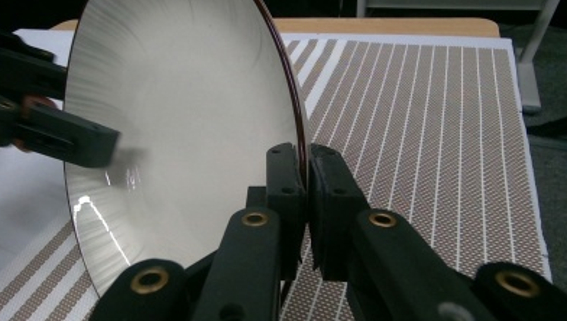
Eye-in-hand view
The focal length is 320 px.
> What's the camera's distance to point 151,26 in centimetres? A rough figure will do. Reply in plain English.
I'd say 16 centimeters.
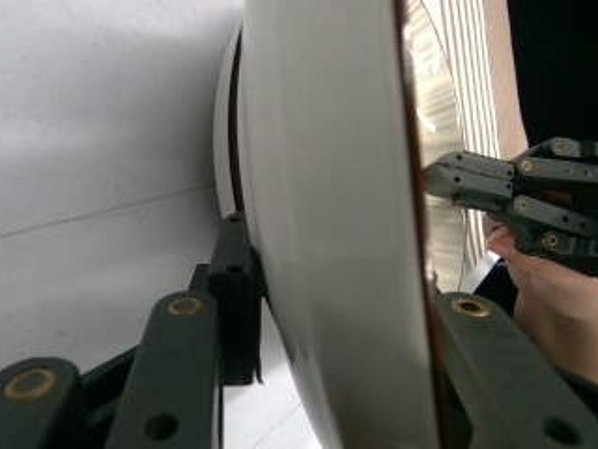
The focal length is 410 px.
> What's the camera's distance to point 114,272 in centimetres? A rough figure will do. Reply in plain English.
I'd say 12 centimeters.
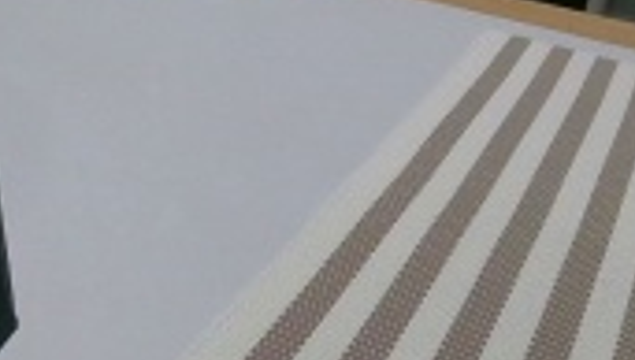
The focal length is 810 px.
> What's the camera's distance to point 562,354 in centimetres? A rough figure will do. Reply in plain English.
I'd say 23 centimeters.
